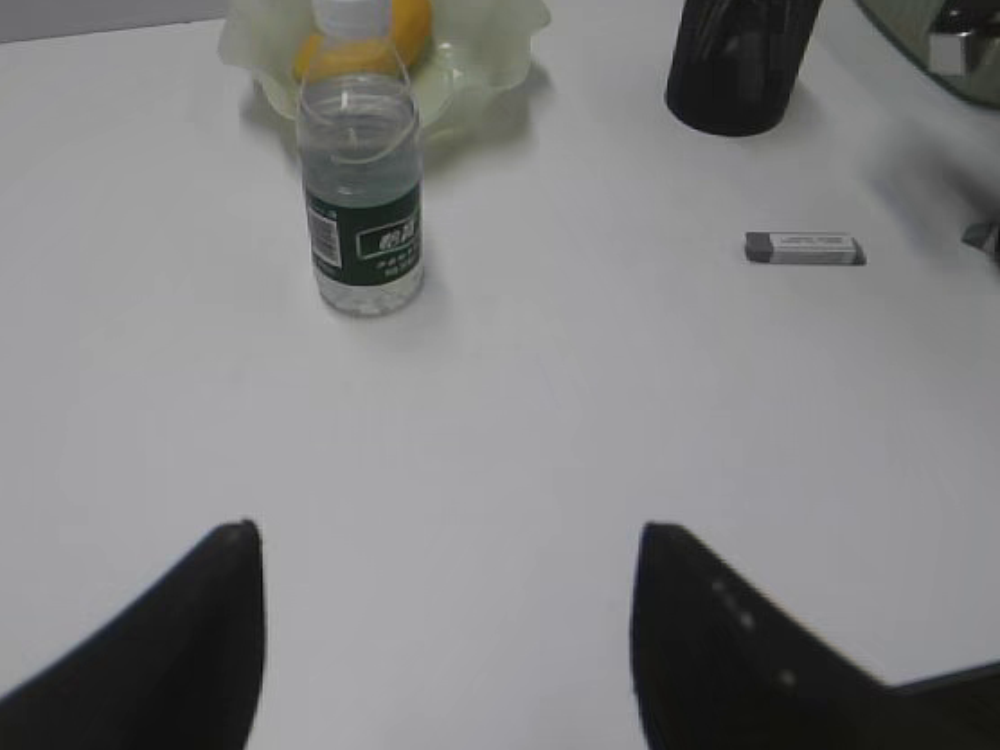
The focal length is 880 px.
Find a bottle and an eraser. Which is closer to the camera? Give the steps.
Bottle: pixel (358, 121), depth ≈ 39.5 cm
Eraser: pixel (770, 247), depth ≈ 49.2 cm
Depths: 39.5 < 49.2
Closer to the camera: bottle
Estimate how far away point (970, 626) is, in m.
0.36
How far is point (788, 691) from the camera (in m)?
0.08
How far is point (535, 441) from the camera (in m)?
0.42
